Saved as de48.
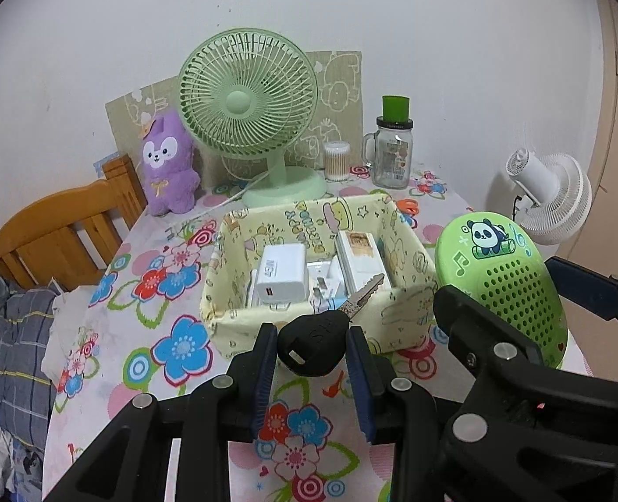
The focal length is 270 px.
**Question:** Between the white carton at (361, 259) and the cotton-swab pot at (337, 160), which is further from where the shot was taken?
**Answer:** the cotton-swab pot

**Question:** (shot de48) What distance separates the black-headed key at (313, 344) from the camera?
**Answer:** 0.117 meters

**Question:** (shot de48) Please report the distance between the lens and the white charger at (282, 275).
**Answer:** 0.250 meters

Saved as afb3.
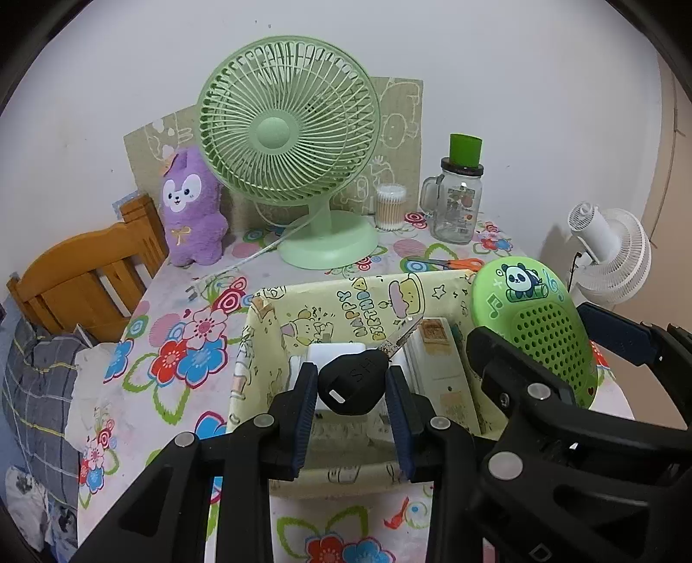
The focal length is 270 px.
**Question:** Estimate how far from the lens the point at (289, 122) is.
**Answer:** 0.216 meters

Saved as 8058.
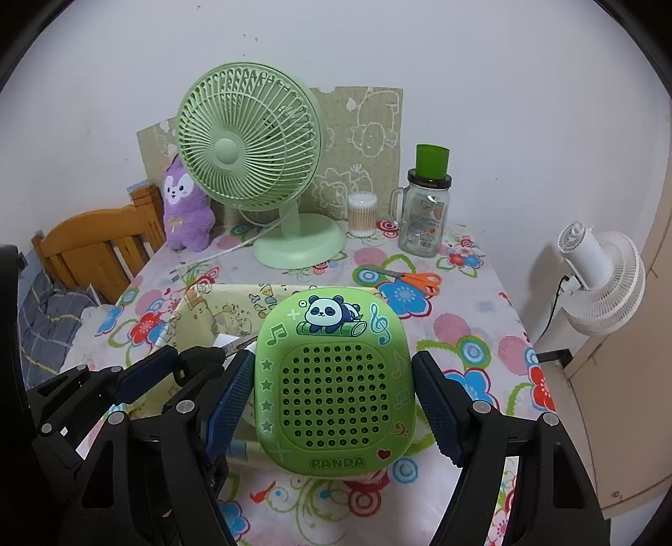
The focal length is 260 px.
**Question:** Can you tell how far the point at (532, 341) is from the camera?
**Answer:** 0.592 meters

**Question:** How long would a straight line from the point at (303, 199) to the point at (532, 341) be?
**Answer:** 0.743 meters

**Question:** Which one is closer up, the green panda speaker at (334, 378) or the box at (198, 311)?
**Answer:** the green panda speaker

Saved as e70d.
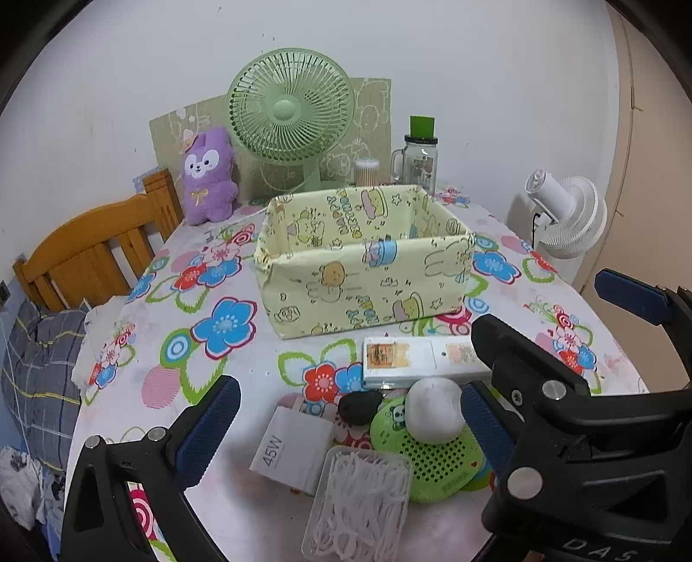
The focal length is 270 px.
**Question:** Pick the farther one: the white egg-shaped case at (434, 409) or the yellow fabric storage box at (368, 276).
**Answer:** the yellow fabric storage box

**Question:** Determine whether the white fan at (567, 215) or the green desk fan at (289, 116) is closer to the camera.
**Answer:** the green desk fan

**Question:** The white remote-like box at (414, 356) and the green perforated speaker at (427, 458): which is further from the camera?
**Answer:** the white remote-like box

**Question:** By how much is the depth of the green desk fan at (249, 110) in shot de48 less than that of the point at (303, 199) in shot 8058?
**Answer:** 0.197 meters

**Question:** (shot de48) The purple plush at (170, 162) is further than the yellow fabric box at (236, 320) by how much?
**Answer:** 0.290 meters

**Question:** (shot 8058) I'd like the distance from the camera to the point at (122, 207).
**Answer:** 0.527 meters

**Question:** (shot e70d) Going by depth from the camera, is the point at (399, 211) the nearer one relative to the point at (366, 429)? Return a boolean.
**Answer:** false

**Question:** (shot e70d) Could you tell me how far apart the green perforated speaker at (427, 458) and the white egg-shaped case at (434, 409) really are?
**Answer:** 0.039 meters

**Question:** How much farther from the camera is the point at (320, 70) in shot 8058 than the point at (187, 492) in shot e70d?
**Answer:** 0.202 meters

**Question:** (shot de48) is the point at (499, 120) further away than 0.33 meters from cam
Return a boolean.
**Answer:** true

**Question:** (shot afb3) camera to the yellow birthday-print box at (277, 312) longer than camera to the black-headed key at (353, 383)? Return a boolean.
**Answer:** true

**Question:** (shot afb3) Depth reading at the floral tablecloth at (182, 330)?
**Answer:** 0.321 meters

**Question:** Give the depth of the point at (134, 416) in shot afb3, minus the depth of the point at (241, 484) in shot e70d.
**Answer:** 0.062 meters

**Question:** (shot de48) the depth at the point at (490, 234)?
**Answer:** 0.112 meters

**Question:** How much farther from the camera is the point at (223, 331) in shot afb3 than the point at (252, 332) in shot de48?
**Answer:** 0.121 meters

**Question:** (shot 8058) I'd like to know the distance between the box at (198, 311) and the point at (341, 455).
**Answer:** 0.221 meters

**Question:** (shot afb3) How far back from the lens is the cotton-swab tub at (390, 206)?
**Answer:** 0.443 meters

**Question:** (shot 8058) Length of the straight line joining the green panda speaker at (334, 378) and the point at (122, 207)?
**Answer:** 0.785 meters

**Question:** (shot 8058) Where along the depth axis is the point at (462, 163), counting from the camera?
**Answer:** 0.445 meters

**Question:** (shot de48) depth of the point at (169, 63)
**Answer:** 0.418 meters

